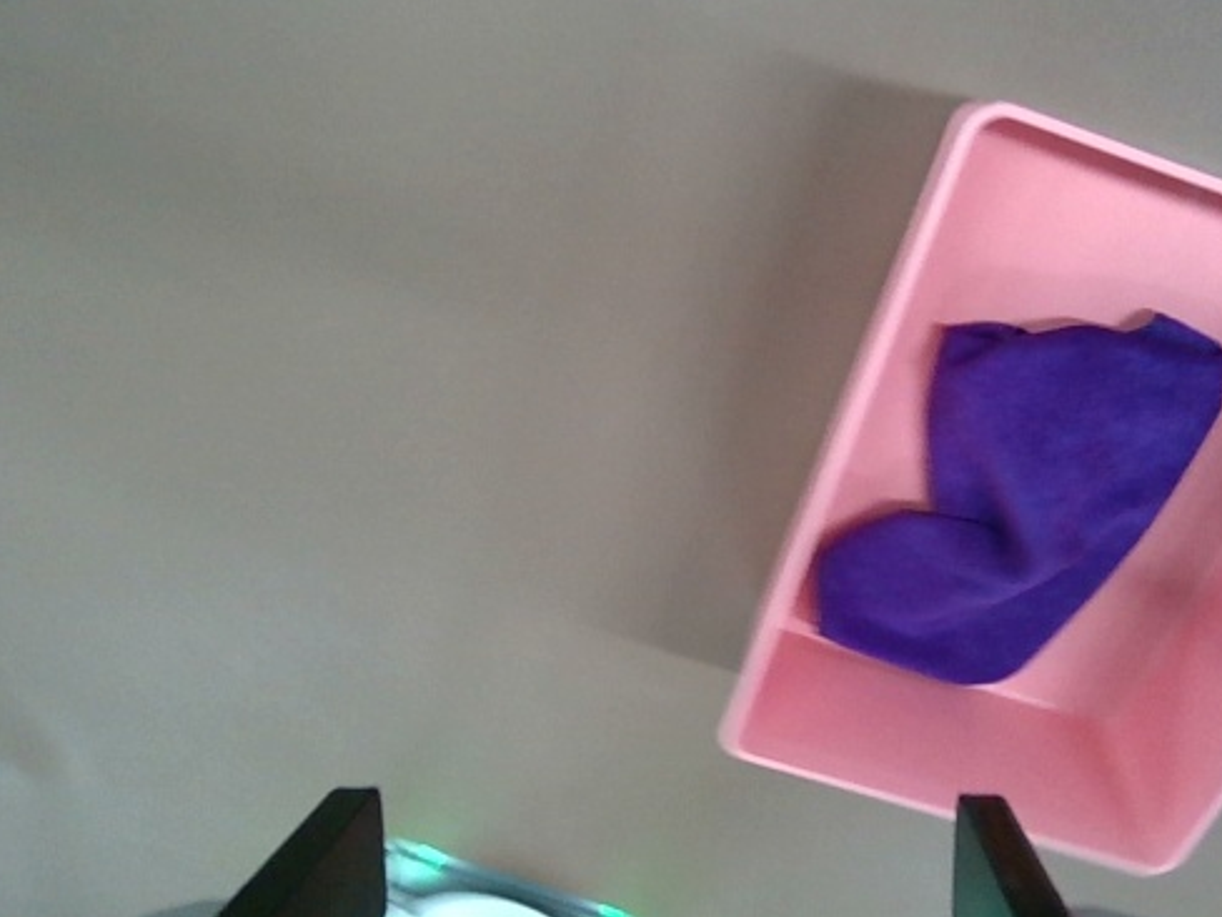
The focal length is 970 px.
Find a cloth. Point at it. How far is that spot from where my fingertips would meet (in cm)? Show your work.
Where the fingertips would meet: at (681, 815), depth ~ 16.4 cm
Cloth: at (1027, 497), depth ~ 46.8 cm
Ahead = object depth - fingertip depth = 46.8 - 16.4 = 30.4 cm
Right of the fingertips ~ 14.7 cm
Down from the fingertips ~ -4.3 cm
Total distance = sqrt(ahead**2 + right**2 + down**2) = sqrt(30.4**2 + 14.7**2 + (-4.3)**2) = 34.0 cm
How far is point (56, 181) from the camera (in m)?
0.47
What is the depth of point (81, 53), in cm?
44.0
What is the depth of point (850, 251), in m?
0.45
